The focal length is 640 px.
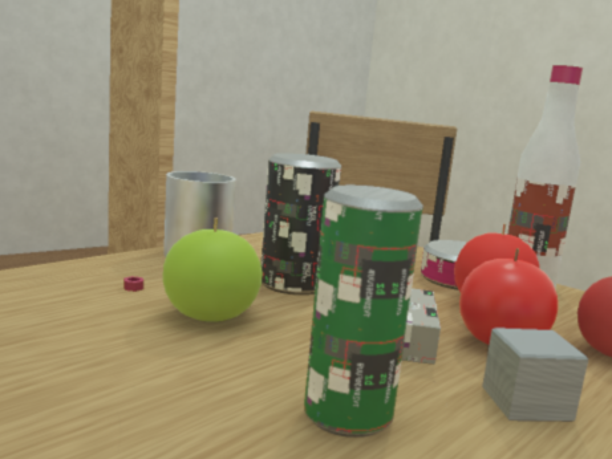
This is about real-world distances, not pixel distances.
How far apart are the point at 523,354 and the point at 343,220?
0.474ft

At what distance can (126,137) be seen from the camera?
6.845ft

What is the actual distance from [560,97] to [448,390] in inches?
14.22

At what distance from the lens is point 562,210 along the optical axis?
64.7 centimetres

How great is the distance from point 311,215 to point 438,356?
0.561ft

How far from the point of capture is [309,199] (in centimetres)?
56.4

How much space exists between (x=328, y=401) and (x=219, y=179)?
0.396 meters

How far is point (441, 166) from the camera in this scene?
1.819 m

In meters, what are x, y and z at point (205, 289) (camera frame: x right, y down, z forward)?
(-0.073, 0.044, 0.470)

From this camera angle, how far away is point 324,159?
58.7cm

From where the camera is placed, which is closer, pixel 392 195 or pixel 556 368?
pixel 392 195

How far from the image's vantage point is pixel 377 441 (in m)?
0.350

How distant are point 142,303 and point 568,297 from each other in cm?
42.6

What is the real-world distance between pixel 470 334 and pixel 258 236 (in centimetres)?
34.3

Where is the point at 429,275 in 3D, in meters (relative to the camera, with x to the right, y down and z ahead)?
(0.128, 0.048, 0.661)

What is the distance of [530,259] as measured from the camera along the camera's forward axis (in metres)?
0.561

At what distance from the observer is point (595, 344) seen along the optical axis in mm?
491

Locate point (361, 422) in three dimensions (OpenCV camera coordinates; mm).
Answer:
(30, 105, 345)

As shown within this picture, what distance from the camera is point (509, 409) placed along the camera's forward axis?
38.3cm
